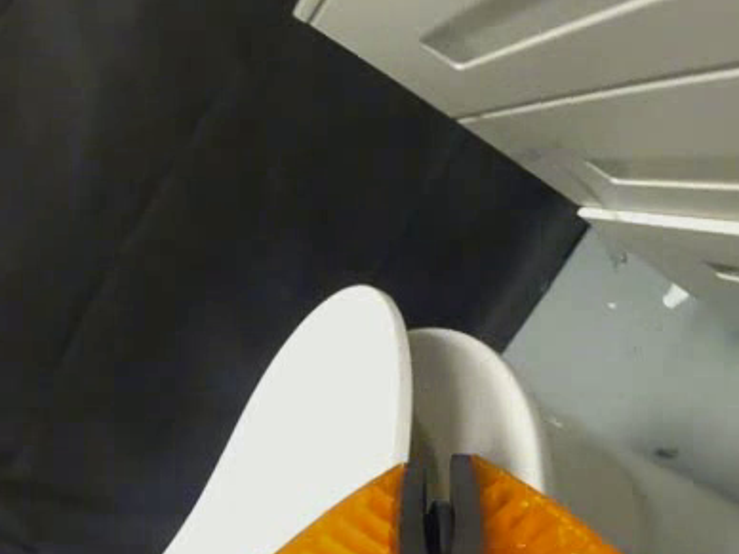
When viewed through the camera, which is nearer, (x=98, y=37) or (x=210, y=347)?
(x=98, y=37)

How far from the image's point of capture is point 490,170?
1128 millimetres

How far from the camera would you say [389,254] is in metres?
1.150

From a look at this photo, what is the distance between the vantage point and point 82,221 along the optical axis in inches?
36.92

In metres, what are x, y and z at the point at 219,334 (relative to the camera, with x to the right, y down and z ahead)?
(-0.276, 0.125, 1.108)

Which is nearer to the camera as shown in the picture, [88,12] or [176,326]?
[88,12]

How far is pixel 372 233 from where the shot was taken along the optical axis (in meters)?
1.126

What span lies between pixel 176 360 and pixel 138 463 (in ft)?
1.028

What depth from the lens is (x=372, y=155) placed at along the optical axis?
1.064 m

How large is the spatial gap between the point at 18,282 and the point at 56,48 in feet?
1.474

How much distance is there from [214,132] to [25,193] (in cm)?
34.2

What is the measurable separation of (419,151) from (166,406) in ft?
2.443

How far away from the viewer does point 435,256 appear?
46.23 inches

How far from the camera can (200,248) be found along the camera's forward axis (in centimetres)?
102.8

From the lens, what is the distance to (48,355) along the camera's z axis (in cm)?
101.0

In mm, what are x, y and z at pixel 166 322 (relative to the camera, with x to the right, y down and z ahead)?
(-365, 101, 1064)

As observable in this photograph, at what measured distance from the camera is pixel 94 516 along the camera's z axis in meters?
1.200

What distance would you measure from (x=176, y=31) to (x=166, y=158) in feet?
0.774

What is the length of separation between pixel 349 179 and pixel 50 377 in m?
0.709

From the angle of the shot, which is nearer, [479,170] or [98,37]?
[98,37]

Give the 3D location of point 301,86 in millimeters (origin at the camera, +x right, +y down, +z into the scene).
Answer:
(-118, -357, 970)
